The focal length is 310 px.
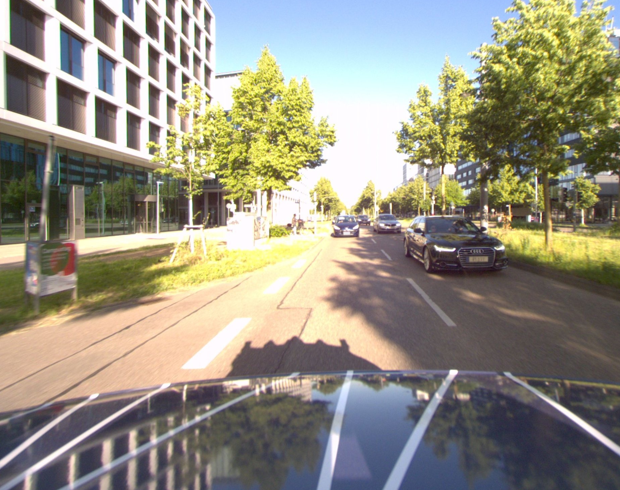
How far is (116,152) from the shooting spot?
24.7 metres

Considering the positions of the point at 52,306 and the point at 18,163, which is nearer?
the point at 52,306

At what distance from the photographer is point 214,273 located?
9101 millimetres

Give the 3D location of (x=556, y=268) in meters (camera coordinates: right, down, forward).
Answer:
(5.58, 0.55, 6.26)

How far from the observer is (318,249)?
15.0 metres

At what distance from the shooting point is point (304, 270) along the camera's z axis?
9.44 metres

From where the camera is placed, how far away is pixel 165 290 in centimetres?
746

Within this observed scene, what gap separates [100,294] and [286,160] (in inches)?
435

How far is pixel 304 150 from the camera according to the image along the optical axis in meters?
18.3

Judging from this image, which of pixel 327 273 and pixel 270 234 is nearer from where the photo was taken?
pixel 327 273

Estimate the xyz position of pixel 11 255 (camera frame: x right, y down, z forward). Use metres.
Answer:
(-13.34, 0.36, 16.07)

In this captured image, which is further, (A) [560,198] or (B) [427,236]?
(A) [560,198]

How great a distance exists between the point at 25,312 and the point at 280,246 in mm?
10391

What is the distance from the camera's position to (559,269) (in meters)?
6.22

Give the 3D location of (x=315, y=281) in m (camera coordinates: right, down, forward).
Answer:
(0.21, 0.91, 7.89)

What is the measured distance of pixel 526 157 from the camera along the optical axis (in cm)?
830

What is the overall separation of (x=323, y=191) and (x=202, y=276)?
211 feet

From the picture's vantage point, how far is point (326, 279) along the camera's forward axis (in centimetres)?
810

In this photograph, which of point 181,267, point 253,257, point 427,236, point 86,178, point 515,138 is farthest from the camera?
point 86,178

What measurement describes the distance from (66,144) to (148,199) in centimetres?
916

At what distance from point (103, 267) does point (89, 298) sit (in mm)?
4845

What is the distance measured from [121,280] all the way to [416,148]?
53.8ft

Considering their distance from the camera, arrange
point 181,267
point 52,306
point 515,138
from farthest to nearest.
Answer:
point 181,267 → point 515,138 → point 52,306
